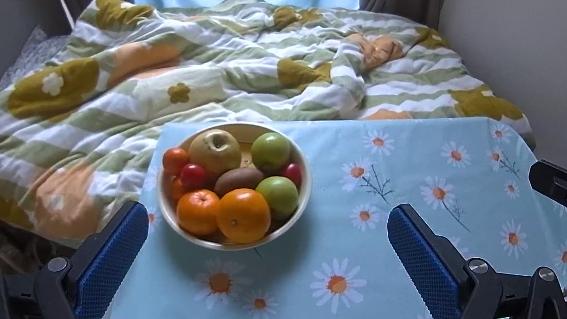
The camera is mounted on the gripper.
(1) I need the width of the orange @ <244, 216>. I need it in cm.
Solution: 6 centimetres.
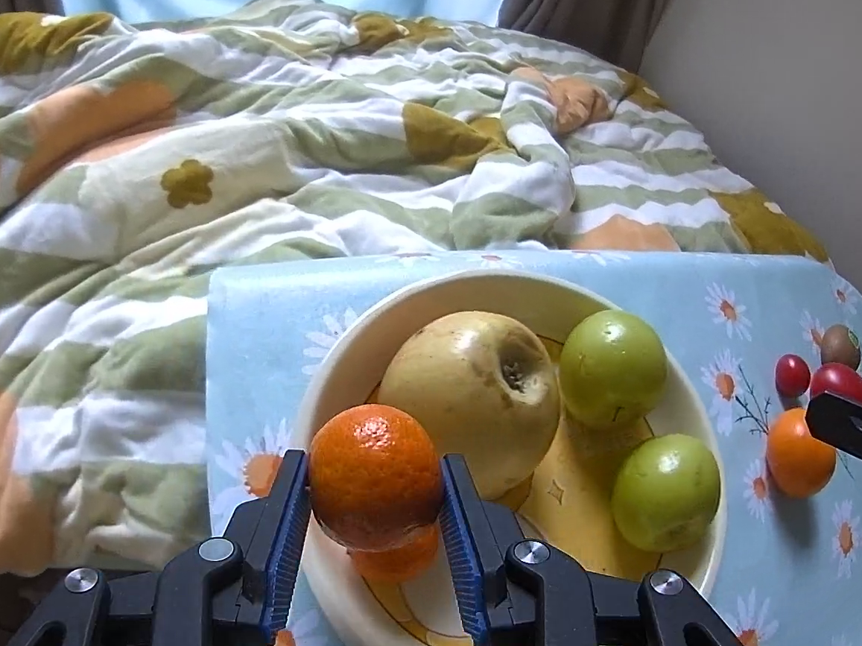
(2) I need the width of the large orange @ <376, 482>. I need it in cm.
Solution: 3 centimetres.
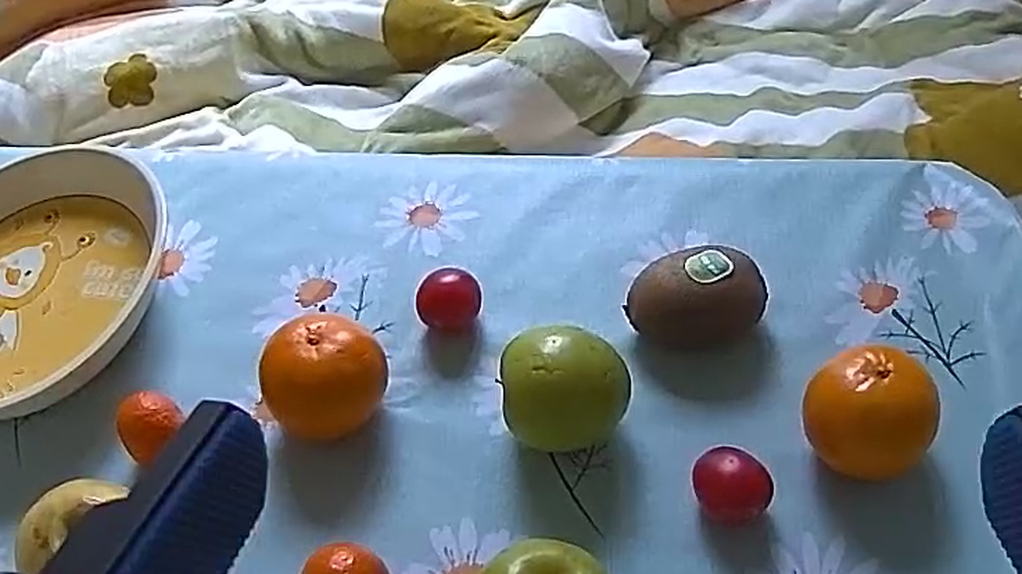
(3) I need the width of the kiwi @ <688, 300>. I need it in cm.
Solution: 7 centimetres.
